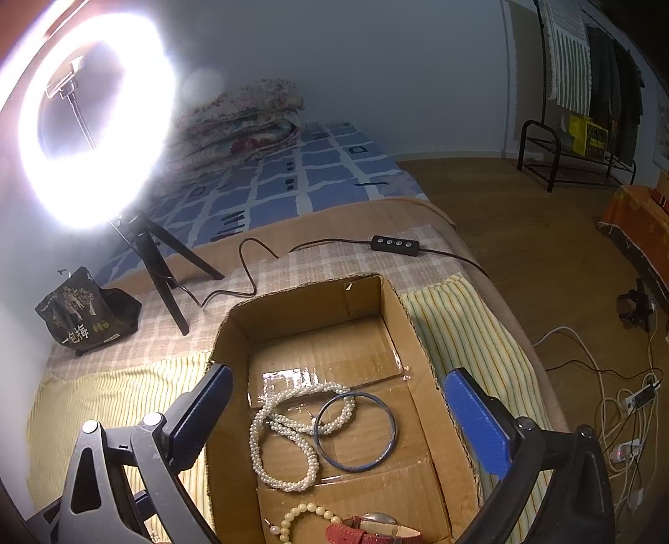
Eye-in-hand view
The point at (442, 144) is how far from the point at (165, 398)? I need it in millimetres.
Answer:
About 1828 millimeters.
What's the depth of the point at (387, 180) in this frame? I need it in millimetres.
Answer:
About 567 millimeters.
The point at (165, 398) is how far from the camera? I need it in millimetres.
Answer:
About 251 millimeters.
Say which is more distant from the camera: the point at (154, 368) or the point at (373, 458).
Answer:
The point at (154, 368).
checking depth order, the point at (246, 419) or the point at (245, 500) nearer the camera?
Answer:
The point at (245, 500).
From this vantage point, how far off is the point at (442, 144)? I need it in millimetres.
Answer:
About 1394 millimeters.
